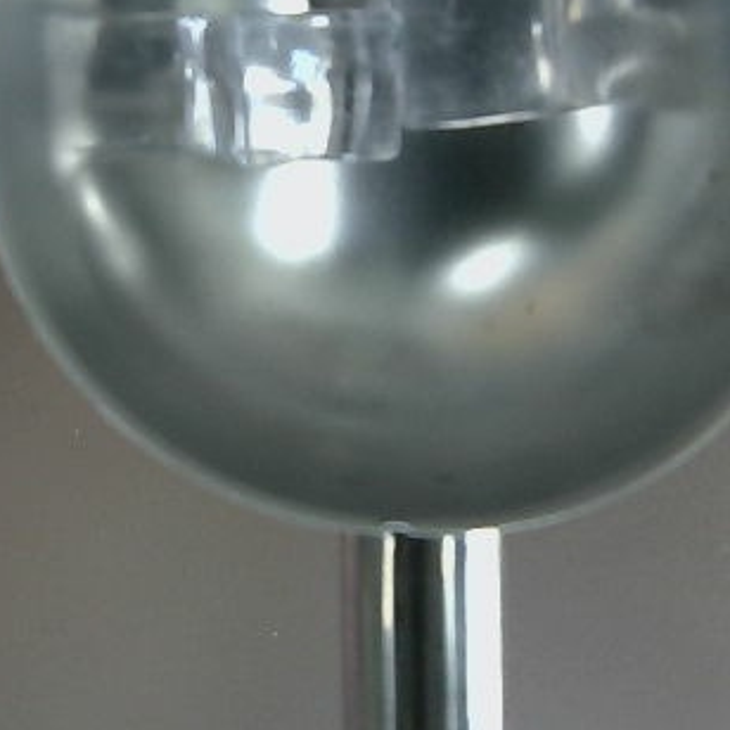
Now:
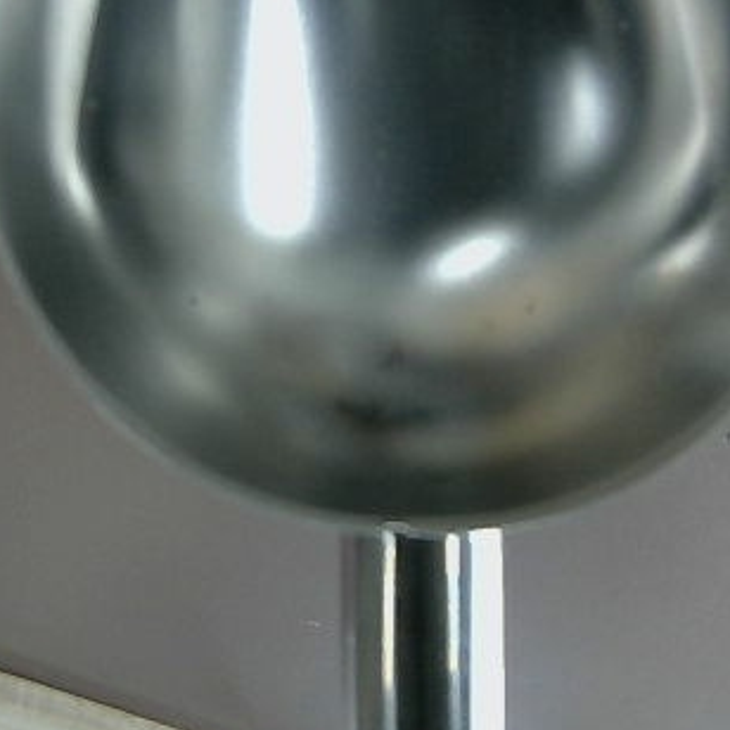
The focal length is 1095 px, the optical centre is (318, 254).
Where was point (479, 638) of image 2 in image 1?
on the gripper
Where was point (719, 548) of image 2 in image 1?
out of view
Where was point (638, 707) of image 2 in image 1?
out of view
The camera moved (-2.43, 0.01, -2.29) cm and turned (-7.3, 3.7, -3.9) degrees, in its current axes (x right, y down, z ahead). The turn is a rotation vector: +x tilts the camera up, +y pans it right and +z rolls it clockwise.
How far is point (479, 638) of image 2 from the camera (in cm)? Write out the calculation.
In image 1: it moves with the camera, so can't triangulate
Depth ≈ 8.8 cm
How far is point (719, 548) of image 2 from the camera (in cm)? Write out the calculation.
In image 1: out of view, so can't triangulate
Depth ≈ 48.2 cm
